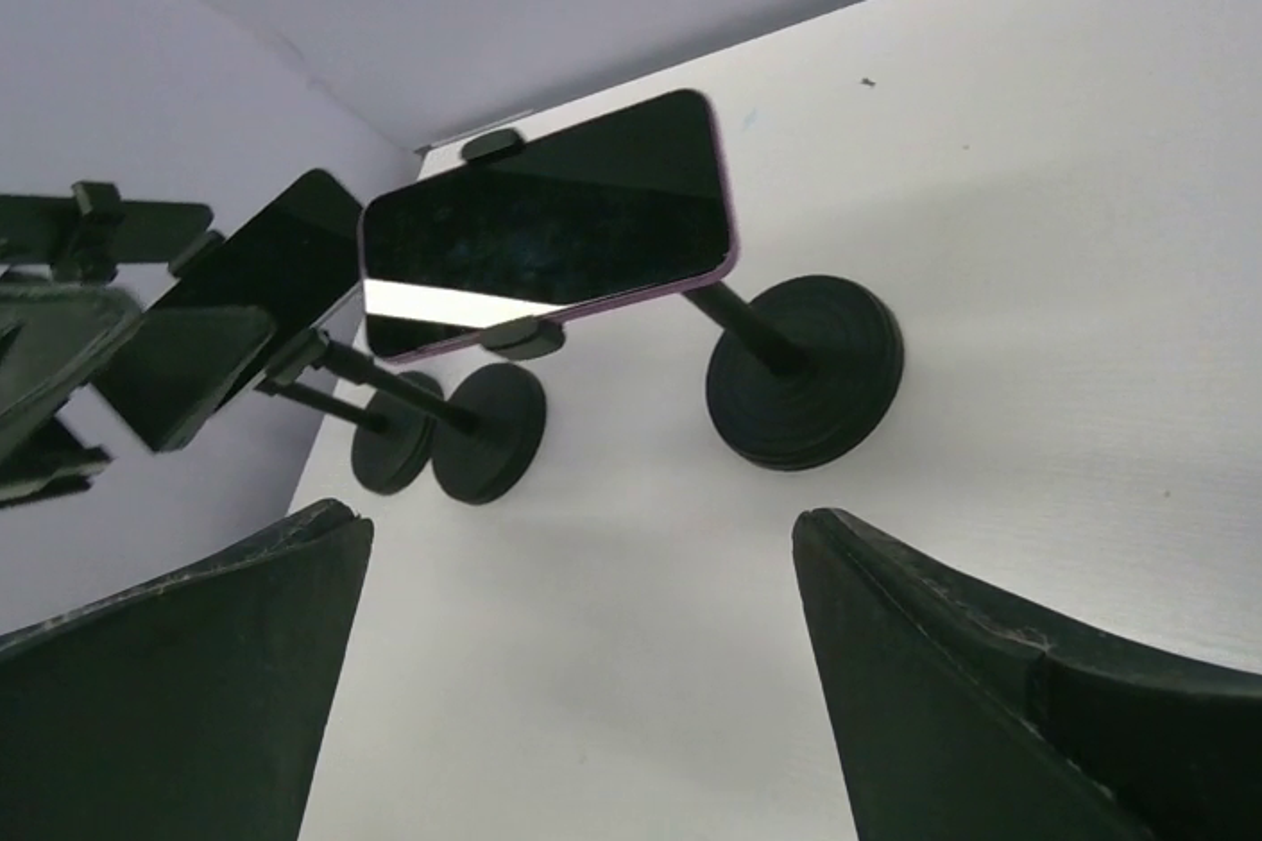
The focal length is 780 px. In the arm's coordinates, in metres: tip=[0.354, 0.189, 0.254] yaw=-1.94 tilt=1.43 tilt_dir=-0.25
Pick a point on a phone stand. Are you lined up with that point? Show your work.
Phone stand: pixel (806, 365)
Spot straight below the gripper: (980, 698)
Offset right in the picture ≈ -0.044 m
Offset up in the picture ≈ 0.173 m
Picture right, in the arm's axes = (cos(yaw), sin(yaw)) = (cos(-1.94), sin(-1.94)) = (-0.361, -0.933)
Picture up, in the arm's axes = (-sin(yaw), cos(yaw)) = (0.933, -0.361)
Move = offset right × picture right + offset up × picture up = -0.044 × (-0.361, -0.933) + 0.173 × (0.933, -0.361) = (0.177, -0.021) m
New position = tip + move = (0.354, 0.189) + (0.177, -0.021) = (0.531, 0.168) m
Length of the move = √(0.177² + (-0.021)²) = 0.178 m
Lined up (within 0.02 m)? 0.178 ≥ 0.02, so no
